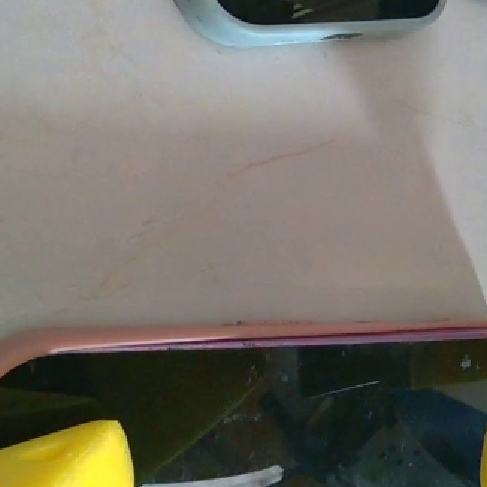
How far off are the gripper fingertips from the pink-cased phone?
around 4.8 centimetres

